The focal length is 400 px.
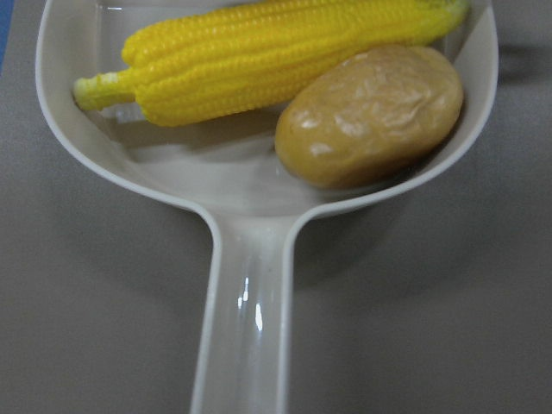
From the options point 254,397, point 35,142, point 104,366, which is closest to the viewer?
point 254,397

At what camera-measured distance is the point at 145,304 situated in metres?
0.210

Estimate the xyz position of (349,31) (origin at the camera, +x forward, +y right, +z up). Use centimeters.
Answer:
(19.5, 3.6, 8.7)

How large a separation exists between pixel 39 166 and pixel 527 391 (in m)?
0.287

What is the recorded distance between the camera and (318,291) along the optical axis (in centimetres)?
21.2

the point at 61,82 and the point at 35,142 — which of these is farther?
the point at 35,142

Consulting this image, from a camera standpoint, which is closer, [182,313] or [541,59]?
[182,313]

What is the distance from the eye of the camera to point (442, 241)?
217 mm

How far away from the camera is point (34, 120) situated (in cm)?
23.2

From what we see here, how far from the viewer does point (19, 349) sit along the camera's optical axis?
0.206 meters

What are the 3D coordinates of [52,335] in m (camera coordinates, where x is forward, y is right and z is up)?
(0.207, -0.116, -0.066)

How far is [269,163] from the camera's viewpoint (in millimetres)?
223

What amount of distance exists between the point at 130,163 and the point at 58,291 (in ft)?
0.255

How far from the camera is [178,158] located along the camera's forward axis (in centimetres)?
22.3

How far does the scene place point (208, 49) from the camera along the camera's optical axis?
0.612 feet

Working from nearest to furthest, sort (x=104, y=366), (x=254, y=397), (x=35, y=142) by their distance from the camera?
(x=254, y=397) → (x=104, y=366) → (x=35, y=142)

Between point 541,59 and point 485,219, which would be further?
point 541,59

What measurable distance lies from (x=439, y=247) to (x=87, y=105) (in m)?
0.201

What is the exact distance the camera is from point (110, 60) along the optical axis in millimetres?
236

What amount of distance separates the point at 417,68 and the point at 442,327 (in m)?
0.130

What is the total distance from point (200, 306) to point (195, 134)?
0.312ft

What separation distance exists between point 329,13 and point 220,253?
13.0 cm

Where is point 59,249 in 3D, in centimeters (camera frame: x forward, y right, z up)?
(21.7, -11.7, -2.2)
